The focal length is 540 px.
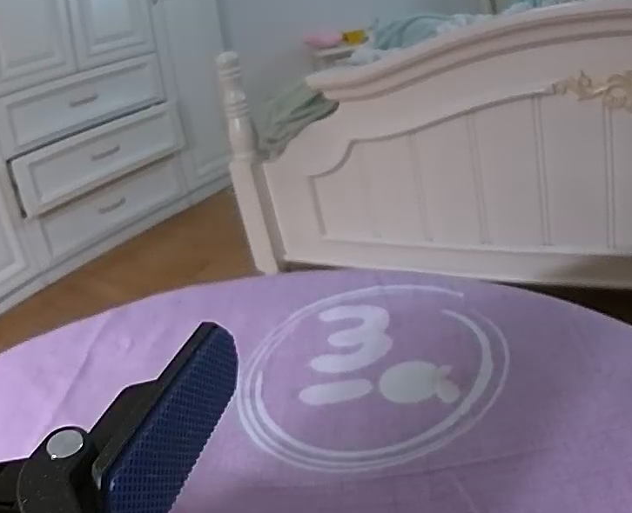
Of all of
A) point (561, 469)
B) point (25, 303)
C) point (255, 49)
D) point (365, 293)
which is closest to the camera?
point (561, 469)

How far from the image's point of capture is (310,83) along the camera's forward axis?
1117 mm

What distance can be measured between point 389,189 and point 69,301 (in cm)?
135.2

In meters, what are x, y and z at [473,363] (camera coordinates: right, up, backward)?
(0.080, -0.057, -0.271)

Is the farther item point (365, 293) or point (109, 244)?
point (109, 244)

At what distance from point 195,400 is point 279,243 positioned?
134.5 cm

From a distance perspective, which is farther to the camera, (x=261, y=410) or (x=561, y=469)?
(x=261, y=410)

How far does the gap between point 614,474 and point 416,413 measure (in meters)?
0.100

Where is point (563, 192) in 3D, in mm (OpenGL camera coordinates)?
(466, 116, -939)

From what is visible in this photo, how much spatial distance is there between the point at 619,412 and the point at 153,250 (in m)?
2.141

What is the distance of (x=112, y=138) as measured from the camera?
7.251 ft

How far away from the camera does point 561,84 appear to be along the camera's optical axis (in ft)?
2.758

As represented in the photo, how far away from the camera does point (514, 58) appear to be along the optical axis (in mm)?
868

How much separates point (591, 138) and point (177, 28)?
7.095 feet

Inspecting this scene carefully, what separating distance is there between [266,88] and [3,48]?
1.477 meters

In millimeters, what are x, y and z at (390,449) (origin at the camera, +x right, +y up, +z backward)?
(31, -90, -238)

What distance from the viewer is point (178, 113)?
2.506 metres

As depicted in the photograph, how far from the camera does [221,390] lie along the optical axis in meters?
0.112

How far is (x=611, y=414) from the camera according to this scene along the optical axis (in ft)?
0.680

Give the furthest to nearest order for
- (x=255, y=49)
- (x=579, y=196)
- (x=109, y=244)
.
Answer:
(x=255, y=49) > (x=109, y=244) > (x=579, y=196)

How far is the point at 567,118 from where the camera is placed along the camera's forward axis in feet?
2.837

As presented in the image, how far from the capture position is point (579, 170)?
35.41 inches

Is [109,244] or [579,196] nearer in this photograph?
[579,196]
